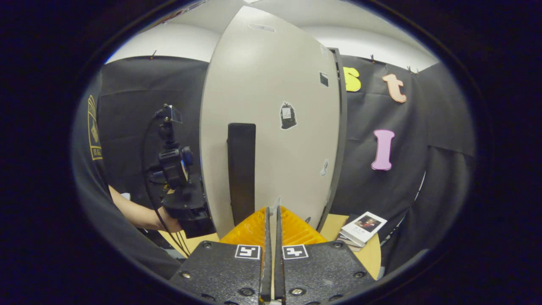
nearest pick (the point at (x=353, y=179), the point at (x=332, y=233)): The point at (x=332, y=233).
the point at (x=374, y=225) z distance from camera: 0.418 m.
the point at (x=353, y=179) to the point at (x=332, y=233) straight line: 0.394 m.
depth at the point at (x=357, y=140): 0.735 m.
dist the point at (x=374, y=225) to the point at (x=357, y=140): 0.583 m.
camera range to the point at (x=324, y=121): 0.295 m.
